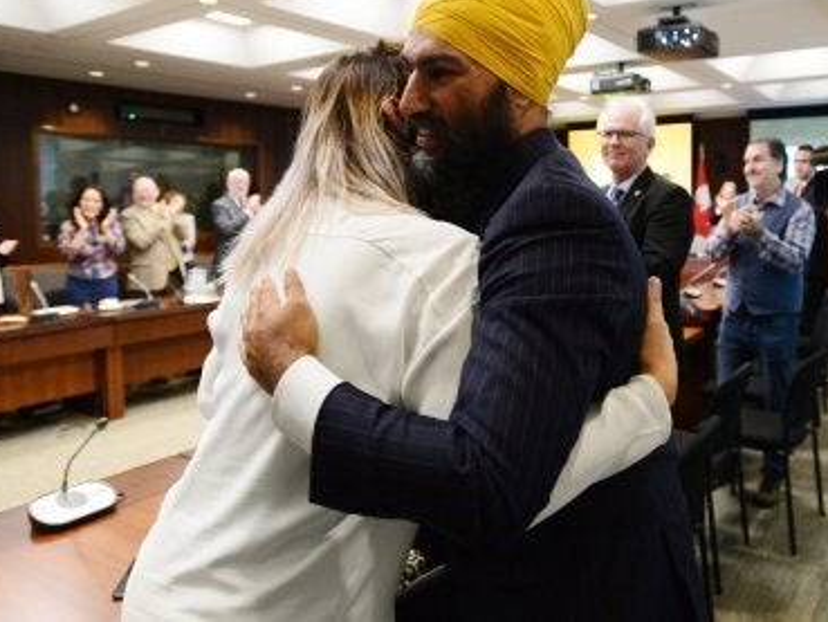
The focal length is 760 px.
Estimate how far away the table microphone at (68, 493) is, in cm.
160.6
